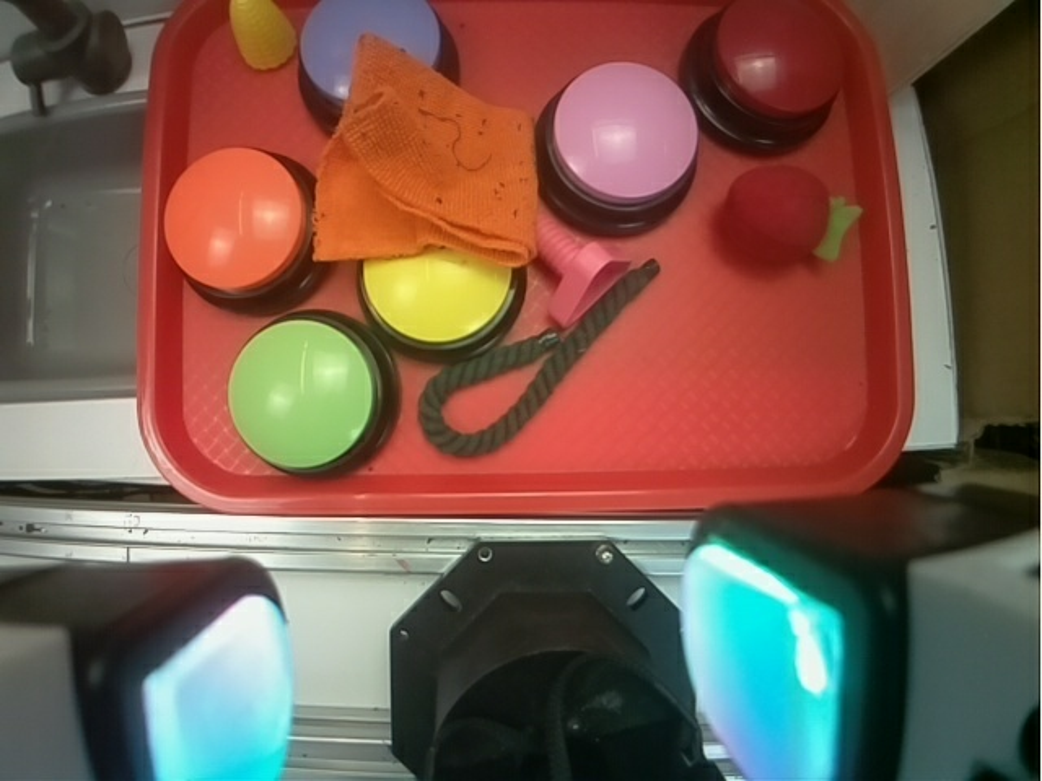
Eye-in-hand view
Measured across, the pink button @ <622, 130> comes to 73 mm.
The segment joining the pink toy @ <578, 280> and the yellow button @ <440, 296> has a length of 64 mm.
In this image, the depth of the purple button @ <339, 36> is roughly 256 mm.
